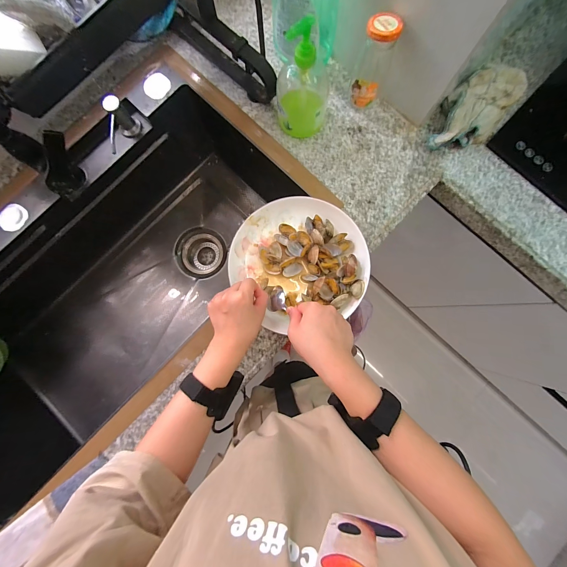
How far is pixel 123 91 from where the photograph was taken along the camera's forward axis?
489 millimetres

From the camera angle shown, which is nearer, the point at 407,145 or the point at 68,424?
the point at 407,145

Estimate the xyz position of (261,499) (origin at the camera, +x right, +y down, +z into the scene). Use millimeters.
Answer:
(-17, 168, 201)

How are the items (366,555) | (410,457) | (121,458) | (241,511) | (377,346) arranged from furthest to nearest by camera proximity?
(377,346) → (121,458) → (410,457) → (241,511) → (366,555)

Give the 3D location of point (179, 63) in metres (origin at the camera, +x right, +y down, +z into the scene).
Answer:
(-0.197, -0.417, 0.491)

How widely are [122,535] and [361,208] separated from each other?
498 mm

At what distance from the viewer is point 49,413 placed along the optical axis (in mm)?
602

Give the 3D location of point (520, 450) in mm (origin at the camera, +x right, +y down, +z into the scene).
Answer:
(987, 696, 1076)

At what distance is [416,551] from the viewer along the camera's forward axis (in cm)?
17.0

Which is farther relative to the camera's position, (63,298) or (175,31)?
(63,298)

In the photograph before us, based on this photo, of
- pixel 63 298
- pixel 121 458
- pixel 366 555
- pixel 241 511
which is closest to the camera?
pixel 366 555

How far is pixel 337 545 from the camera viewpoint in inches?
6.88

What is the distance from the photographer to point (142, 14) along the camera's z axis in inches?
13.75

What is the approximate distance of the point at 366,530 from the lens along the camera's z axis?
0.185 metres

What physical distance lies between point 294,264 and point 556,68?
2.038 ft

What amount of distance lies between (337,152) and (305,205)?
0.423 feet

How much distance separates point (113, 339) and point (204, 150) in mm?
523

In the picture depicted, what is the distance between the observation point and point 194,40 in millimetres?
490

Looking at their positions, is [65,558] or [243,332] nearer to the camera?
[65,558]

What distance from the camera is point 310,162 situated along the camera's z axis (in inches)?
18.57

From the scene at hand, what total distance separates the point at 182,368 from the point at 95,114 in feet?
1.652

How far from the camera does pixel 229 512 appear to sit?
19.7cm

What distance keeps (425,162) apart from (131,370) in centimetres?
77.8
